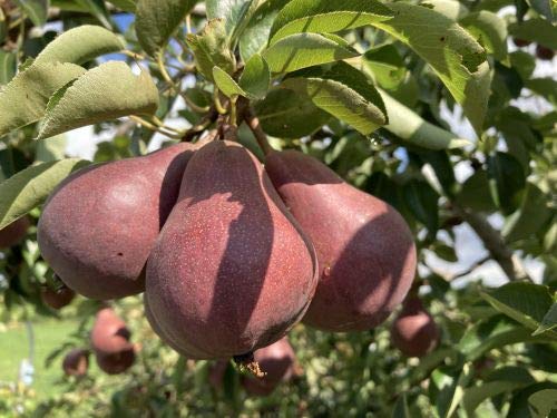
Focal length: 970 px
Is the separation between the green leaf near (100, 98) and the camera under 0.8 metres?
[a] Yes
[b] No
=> [a] Yes
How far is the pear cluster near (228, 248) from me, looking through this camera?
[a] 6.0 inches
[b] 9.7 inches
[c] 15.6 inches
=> [c] 15.6 inches
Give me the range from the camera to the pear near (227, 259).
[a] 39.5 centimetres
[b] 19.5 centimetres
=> [a] 39.5 centimetres
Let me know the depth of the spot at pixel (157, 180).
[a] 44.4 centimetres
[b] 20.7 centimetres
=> [a] 44.4 centimetres
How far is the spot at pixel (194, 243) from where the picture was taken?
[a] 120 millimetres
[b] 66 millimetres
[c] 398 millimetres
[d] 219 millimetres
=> [c] 398 millimetres
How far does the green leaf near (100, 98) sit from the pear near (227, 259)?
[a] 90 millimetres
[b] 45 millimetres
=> [a] 90 millimetres
